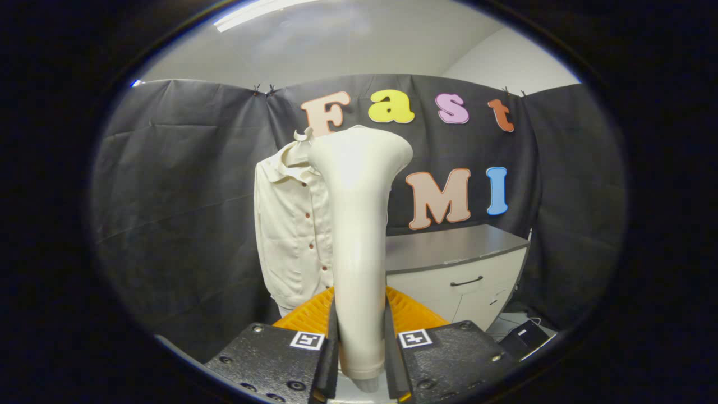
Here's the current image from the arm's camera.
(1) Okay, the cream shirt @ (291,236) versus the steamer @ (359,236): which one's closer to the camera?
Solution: The steamer is the nearer one.
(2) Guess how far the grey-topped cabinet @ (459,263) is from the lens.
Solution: Somewhere near 46.4 cm.
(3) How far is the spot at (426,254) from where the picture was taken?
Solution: Estimated at 55.3 cm.
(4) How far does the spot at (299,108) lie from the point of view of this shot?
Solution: Somewhere near 81.8 cm.
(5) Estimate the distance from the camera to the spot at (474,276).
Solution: Looks like 46.7 cm.
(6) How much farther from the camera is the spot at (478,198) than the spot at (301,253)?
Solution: by 32.9 cm
